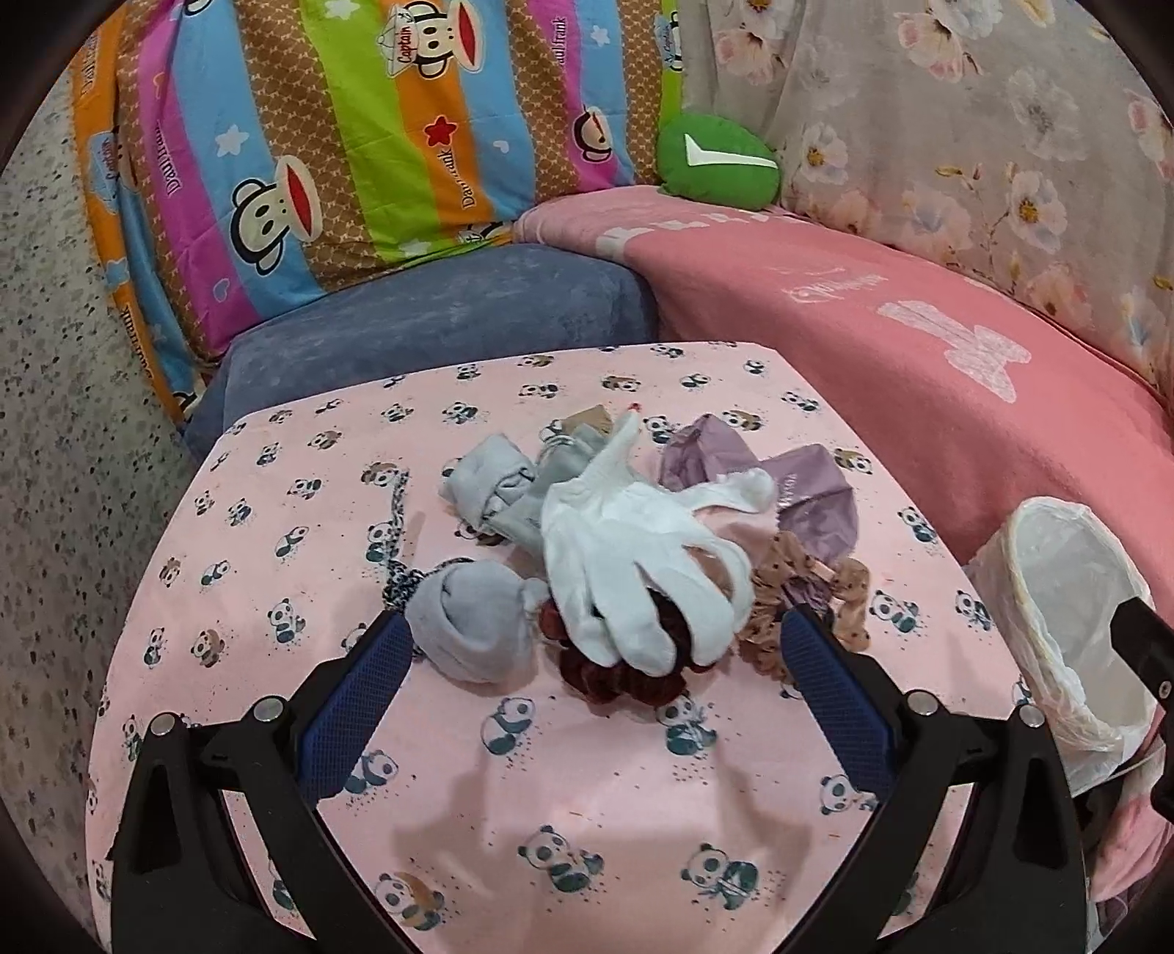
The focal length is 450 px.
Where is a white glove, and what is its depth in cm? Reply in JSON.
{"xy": [617, 534], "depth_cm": 20.7}
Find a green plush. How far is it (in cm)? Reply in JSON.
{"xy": [711, 160], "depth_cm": 94.7}
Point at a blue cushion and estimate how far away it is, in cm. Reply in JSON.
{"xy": [507, 299], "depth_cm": 64.7}
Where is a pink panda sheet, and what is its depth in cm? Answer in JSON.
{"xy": [266, 571], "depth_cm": 25.8}
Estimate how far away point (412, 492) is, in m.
0.312
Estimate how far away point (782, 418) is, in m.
0.369
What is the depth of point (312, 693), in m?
0.070
